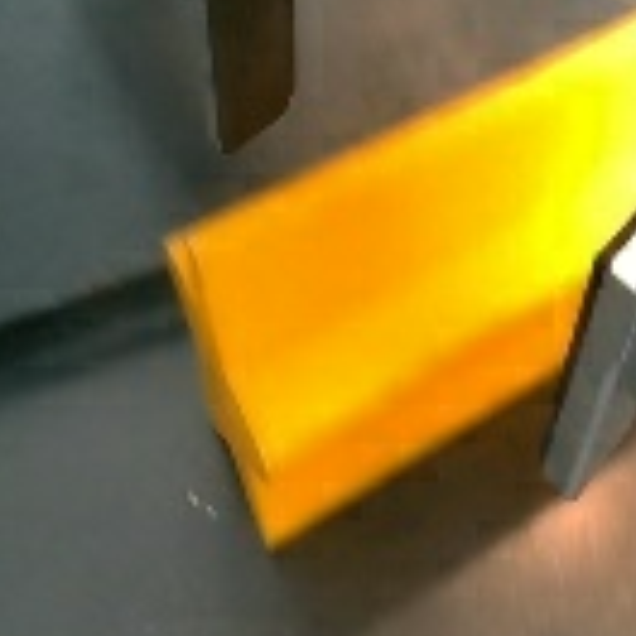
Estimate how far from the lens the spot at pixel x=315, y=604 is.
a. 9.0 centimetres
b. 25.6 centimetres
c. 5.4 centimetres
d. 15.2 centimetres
d
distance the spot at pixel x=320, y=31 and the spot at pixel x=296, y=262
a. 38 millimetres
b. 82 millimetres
b
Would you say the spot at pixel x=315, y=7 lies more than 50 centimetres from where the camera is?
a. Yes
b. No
b
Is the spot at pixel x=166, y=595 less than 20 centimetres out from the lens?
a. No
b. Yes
b
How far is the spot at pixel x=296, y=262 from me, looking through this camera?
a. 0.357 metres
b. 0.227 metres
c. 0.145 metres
c
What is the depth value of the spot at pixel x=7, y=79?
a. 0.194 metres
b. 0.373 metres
a
